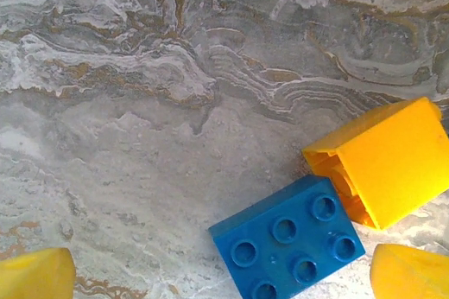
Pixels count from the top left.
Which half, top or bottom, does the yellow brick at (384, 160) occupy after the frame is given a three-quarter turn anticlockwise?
Bottom.
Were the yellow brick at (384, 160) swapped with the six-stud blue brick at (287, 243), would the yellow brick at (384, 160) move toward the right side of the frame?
No.
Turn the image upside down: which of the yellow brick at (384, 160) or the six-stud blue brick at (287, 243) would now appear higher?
The six-stud blue brick.
